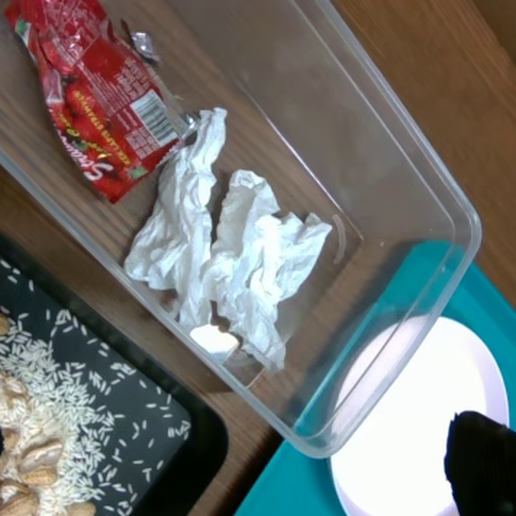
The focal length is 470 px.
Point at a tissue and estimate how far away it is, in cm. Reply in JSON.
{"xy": [170, 252], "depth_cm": 29.7}
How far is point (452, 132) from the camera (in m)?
0.427
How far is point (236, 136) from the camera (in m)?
0.341
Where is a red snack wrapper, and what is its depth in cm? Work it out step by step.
Pixel: (118, 129)
Edge pixels: (50, 111), (135, 53)
Size in pixels = √((135 − 50)² + (111 − 53)²) = 103 px
Physical size ≈ 6.2 cm
Depth = focal length × physical size / size in pixels = 470 × 6.2 / 103 = 28.3 cm
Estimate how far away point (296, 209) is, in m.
0.358
